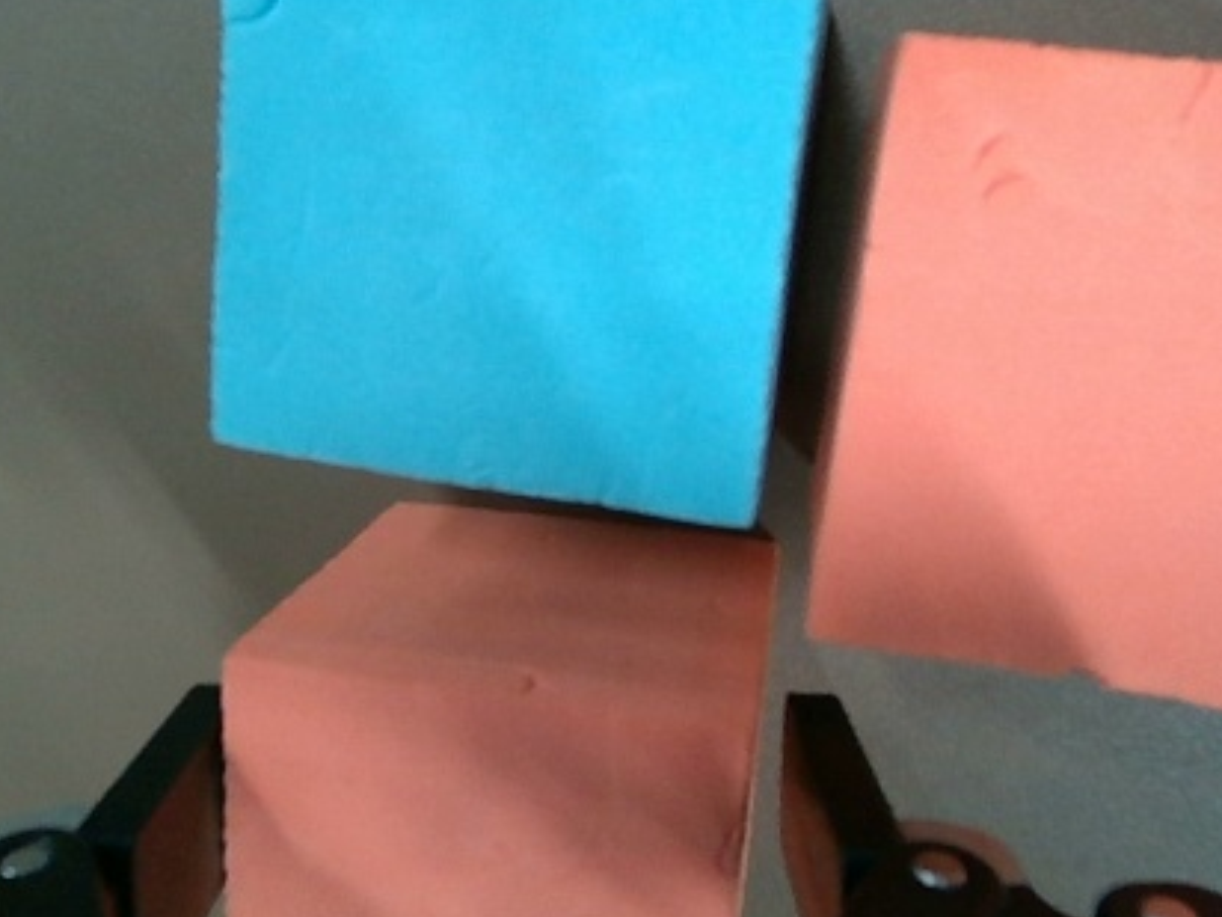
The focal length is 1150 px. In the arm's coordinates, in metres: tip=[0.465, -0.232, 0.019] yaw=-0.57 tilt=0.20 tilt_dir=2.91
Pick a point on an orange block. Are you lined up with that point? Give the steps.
Orange block: pixel (496, 770)
Going straight down, the gripper lands at: (515, 771)
Offset right in the image ≈ 0.007 m
Offset up in the image ≈ 0.020 m
Image right, in the arm's axes = (cos(yaw), sin(yaw)) = (cos(-0.57), sin(-0.57)) = (0.842, -0.540)
Image up, in the arm's axes = (-sin(yaw), cos(yaw)) = (0.540, 0.842)
Move = offset right × image right + offset up × image up = 0.007 × (0.842, -0.540) + 0.020 × (0.540, 0.842) = (0.017, 0.013) m
Target = tip + move = (0.465, -0.232) + (0.017, 0.013) = (0.482, -0.219) m
Distance to move = √(0.017² + 0.013²) = 0.021 m
Lined up (within 0.02 m)? 0.021 ≥ 0.02, so no
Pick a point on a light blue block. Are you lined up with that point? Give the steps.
Light blue block: pixel (514, 206)
Going straight down, the gripper lands at: (515, 771)
Offset right in the image ≈ 0.011 m
Offset up in the image ≈ 0.082 m
Image right, in the arm's axes = (cos(yaw), sin(yaw)) = (cos(-0.57), sin(-0.57)) = (0.842, -0.540)
Image up, in the arm's axes = (-sin(yaw), cos(yaw)) = (0.540, 0.842)
Move = offset right × image right + offset up × image up = 0.011 × (0.842, -0.540) + 0.082 × (0.540, 0.842) = (0.054, 0.063) m
Target = tip + move = (0.465, -0.232) + (0.054, 0.063) = (0.519, -0.169) m
Distance to move = √(0.054² + 0.063²) = 0.083 m
Lined up (within 0.02 m)? 0.083 ≥ 0.02, so no
